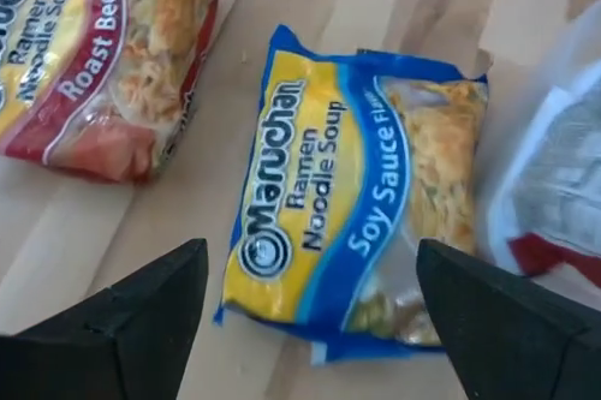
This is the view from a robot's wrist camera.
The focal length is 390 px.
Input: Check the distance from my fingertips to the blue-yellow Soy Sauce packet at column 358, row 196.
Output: 57 mm
